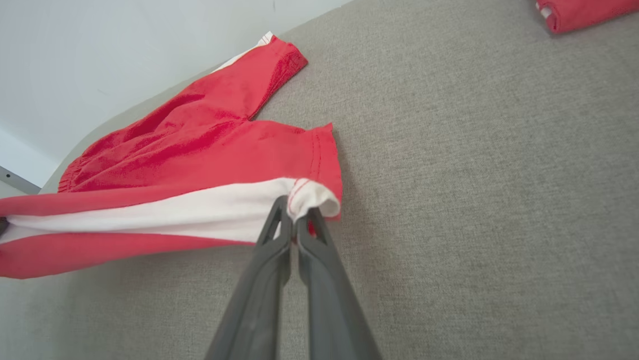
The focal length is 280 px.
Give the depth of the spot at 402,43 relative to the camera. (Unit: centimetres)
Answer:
approximately 25.0 centimetres
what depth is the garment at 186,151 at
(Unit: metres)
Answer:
approximately 0.251 metres
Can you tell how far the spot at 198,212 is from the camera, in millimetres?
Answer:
approximately 145 millimetres
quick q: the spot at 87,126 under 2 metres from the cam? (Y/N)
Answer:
Y
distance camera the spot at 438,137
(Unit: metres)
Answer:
approximately 0.182 metres
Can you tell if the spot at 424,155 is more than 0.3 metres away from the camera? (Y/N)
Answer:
N
